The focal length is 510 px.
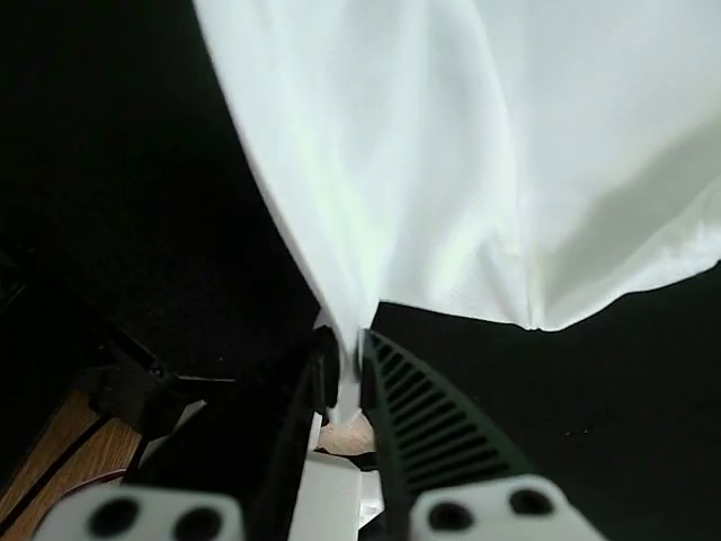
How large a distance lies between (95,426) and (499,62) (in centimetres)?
22.1

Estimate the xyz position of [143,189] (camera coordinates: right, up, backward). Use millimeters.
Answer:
(-70, 24, -153)

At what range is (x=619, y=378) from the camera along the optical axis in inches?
7.45

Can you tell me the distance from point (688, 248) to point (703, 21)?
6.0 centimetres

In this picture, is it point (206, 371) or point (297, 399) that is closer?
point (297, 399)

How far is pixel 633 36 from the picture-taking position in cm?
12.0

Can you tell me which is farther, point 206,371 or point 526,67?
point 206,371

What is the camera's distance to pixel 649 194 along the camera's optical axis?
0.14 m

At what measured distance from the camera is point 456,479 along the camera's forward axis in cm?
8.4

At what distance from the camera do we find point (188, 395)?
0.21 metres

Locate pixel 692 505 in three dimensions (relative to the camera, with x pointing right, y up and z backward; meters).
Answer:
(0.149, -0.110, -0.238)

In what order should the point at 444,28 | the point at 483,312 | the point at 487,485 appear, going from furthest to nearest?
the point at 483,312 → the point at 444,28 → the point at 487,485

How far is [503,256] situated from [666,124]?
0.178ft

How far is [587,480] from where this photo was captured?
0.23 m

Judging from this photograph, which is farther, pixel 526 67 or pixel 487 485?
pixel 526 67

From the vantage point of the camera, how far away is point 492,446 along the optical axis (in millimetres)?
90

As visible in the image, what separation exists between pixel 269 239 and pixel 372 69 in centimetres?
6.3

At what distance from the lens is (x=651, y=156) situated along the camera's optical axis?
0.14 m

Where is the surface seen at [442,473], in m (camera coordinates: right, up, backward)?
(0.011, -0.034, -0.086)

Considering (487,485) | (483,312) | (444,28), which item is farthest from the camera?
(483,312)

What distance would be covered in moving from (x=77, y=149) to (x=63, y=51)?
0.03 meters

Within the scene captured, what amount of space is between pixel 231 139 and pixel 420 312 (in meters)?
0.08

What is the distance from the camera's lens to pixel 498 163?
0.14 meters
